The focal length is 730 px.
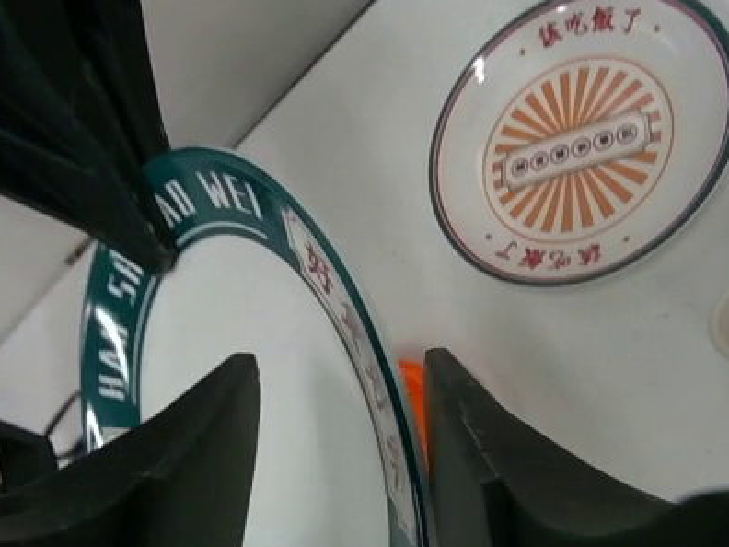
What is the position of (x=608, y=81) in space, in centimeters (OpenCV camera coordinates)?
(13.3, -10.5, 39.6)

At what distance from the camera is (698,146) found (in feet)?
1.15

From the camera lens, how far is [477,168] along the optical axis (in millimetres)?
437

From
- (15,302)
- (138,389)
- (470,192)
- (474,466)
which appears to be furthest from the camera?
(15,302)

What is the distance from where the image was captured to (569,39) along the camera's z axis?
419 millimetres

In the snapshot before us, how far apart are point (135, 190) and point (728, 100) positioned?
0.28m

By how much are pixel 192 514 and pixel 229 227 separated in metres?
0.12

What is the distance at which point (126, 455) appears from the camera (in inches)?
3.59

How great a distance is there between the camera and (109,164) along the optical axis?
0.683ft

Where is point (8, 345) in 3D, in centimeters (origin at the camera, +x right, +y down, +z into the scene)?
(-39.0, 7.8, 79.3)

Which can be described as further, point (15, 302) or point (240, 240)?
point (15, 302)

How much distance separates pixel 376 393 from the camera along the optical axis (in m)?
0.16

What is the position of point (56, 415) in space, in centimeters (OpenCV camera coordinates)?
(-29.0, 13.3, 68.2)

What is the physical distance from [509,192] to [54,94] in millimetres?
278

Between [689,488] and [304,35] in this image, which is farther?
[304,35]

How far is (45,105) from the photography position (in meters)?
0.20

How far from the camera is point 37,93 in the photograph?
0.20 metres

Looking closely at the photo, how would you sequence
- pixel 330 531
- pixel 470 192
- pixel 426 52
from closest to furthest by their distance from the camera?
1. pixel 330 531
2. pixel 470 192
3. pixel 426 52

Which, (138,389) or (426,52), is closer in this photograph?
(138,389)

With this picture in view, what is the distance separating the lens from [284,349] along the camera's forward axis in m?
0.20

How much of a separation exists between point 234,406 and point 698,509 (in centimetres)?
9.1

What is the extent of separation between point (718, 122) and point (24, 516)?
1.177 ft

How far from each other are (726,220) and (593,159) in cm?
7.7
